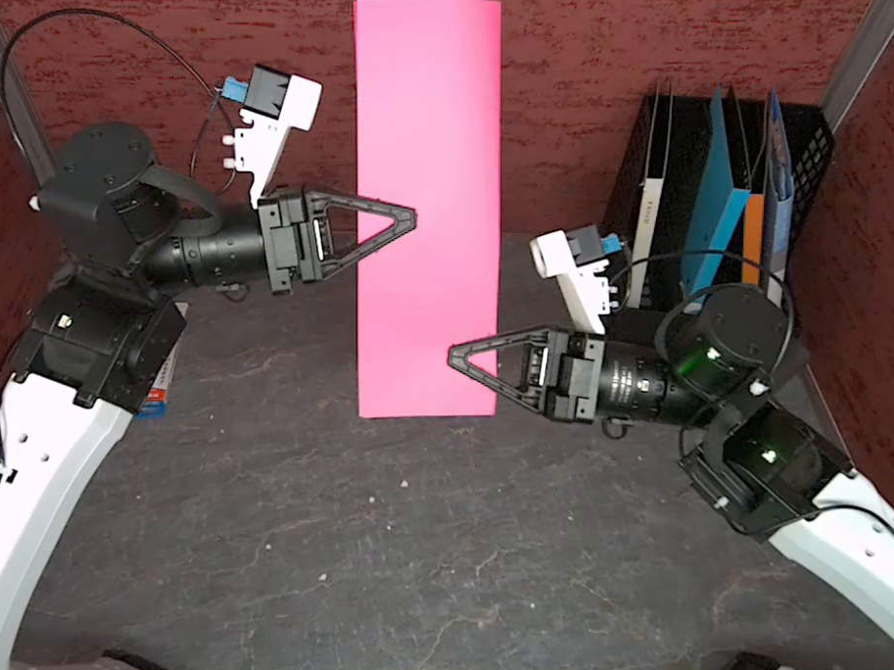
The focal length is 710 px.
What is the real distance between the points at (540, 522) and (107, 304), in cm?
65.9
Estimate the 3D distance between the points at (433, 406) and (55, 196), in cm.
29.6
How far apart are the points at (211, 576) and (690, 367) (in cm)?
63.6
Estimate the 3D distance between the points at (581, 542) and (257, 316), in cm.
57.4
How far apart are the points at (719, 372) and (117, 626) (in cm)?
72.5
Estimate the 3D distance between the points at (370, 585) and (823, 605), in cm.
54.4
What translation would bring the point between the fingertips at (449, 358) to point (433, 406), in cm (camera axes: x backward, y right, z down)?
0.3, -1.3, 3.7
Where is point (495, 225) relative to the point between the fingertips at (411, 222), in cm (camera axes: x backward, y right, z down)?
-1.6, 6.2, 0.0
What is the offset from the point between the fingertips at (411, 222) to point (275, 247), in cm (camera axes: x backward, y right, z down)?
5.0, -8.8, 2.1
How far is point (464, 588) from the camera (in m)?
0.860
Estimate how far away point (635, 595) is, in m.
0.857
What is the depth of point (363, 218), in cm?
49.7
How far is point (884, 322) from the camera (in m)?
0.958
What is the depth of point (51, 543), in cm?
43.2
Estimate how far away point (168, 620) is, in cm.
83.2
